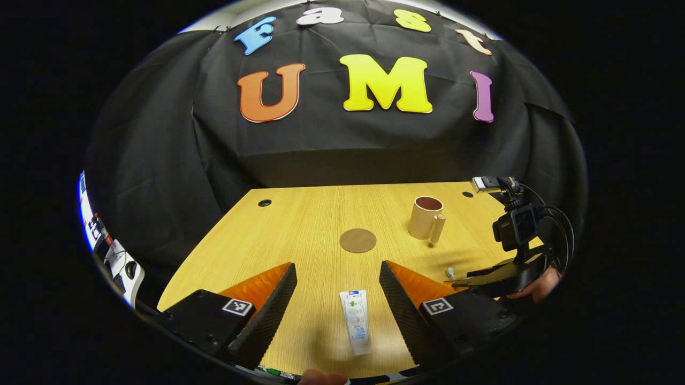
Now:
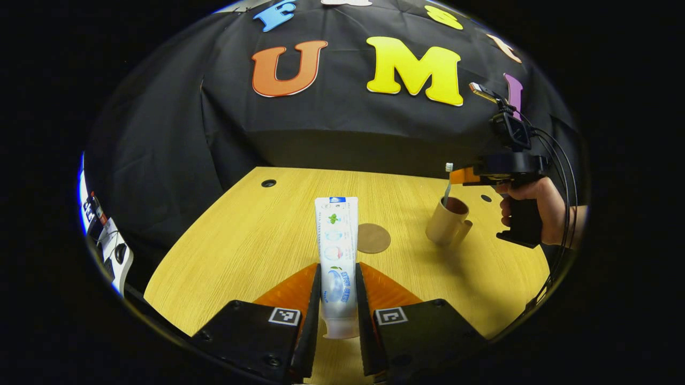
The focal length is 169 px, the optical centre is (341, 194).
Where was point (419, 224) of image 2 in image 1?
[402, 224]
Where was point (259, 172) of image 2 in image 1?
[255, 194]
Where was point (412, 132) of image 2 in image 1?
[389, 144]
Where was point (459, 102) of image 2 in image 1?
[429, 109]
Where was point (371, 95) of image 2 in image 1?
[348, 114]
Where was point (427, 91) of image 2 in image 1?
[398, 103]
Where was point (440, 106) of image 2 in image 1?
[412, 116]
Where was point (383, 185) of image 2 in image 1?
[368, 195]
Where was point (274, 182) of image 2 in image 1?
[269, 201]
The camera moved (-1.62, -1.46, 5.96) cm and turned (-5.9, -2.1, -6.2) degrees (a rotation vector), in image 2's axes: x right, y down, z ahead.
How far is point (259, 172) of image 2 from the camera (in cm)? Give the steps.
Match in image 1: (255, 194)
Lens distortion: too large to triangulate
Estimated depth ≈ 57.4 cm
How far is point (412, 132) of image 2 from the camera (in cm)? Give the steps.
Match in image 1: (389, 144)
Lens distortion: too large to triangulate
Estimated depth ≈ 51.0 cm
